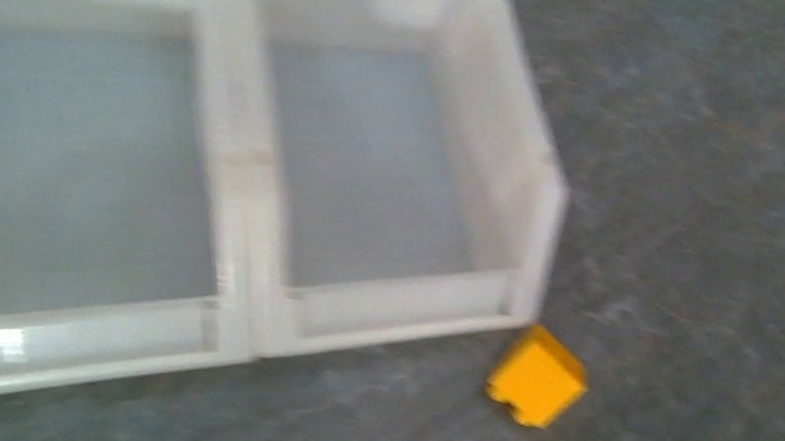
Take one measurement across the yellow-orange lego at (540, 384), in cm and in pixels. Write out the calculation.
True size ≈ 3.5 cm
Edge pixels: (509, 354), (566, 408)
Size in the image = √((566 − 509)² + (408 − 354)²) = 79 px
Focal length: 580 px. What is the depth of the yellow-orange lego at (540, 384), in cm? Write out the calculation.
Distance from the camera = focal length × true size / size in the image = 580 × 3.5 / 79 = 25.7 cm
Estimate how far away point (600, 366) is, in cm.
30.2
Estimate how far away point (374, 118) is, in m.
0.306
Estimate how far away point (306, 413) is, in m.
0.245
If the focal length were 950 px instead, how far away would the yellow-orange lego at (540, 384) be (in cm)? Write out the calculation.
Distance from the camera = focal length × true size / size in the image = 950 × 3.5 / 79 = 42.1 cm
